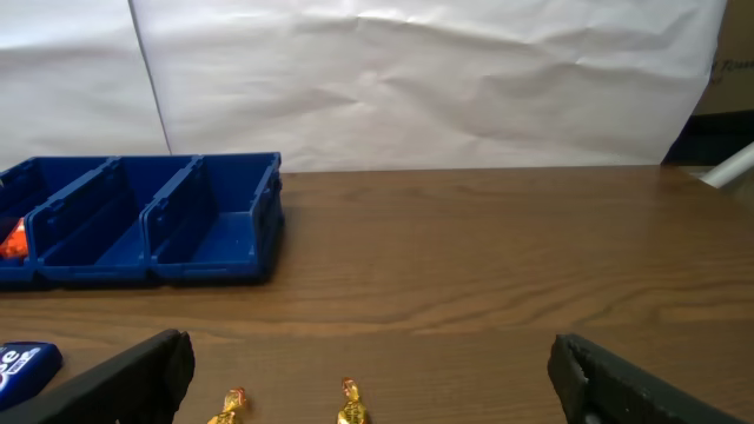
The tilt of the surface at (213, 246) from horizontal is 2°.
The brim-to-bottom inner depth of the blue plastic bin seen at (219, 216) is 7.9 centimeters.
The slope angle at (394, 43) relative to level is 90°.
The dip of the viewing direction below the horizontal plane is 29°.
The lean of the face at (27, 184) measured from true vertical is 2°.
